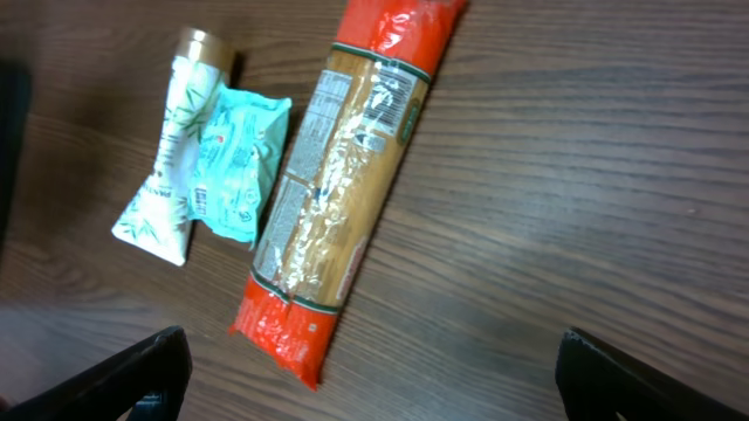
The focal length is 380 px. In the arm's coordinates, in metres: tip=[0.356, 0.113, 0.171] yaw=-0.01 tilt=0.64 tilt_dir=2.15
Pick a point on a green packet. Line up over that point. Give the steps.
Green packet: at (242, 138)
Where the gripper would land: (471, 282)
Offset right in the image ≈ -0.182 m
Offset up in the image ≈ 0.112 m
Image right, in the arm's axes = (cos(yaw), sin(yaw)) = (cos(-0.01), sin(-0.01)) = (1.000, -0.010)
Image up, in the arm's axes = (-sin(yaw), cos(yaw)) = (0.010, 1.000)
Move = offset right * image right + offset up * image up = -0.182 * (1.000, -0.010) + 0.112 * (0.010, 1.000) = (-0.181, 0.114) m
New position = tip + move = (0.356, 0.113) + (-0.181, 0.114) = (0.175, 0.227) m
Distance to move = sqrt((-0.181)^2 + 0.114^2) = 0.214 m
Lined up to begin with (within 0.02 m)? 0.214 >= 0.02, so no
